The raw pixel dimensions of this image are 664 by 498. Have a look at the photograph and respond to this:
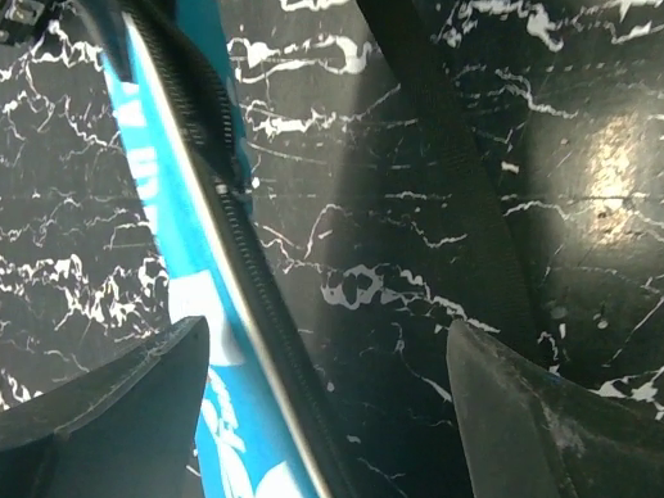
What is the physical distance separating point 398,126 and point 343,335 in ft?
0.40

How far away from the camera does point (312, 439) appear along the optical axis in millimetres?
144

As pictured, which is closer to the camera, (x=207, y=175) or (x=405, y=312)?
(x=207, y=175)

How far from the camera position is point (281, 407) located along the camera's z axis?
145mm

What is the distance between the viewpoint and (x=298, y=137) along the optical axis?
33.5cm

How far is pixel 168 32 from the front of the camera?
0.14m

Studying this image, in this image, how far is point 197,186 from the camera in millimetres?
145

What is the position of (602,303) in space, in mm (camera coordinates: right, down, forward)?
(115, 23, 235)

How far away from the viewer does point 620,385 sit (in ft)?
0.76

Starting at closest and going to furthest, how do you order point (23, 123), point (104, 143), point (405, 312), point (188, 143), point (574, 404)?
point (574, 404) < point (188, 143) < point (405, 312) < point (104, 143) < point (23, 123)

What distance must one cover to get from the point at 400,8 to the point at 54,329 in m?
0.45

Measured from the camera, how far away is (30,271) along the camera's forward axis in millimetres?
575

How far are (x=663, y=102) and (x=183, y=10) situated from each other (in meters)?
0.18

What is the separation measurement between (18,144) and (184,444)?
1.806 ft

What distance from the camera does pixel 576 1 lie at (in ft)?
0.77

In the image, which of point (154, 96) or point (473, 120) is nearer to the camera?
point (154, 96)

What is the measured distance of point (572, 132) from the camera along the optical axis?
9.44 inches

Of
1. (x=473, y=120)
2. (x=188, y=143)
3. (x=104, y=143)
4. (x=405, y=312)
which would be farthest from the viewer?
(x=104, y=143)

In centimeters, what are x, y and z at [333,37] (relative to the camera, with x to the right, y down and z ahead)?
(0.1, -11.8, 31.5)

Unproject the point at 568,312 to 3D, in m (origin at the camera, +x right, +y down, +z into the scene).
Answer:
(0.105, 0.028, 0.245)

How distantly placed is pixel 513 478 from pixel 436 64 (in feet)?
0.74

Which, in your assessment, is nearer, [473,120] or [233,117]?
[233,117]

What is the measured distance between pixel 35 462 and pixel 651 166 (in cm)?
23.4
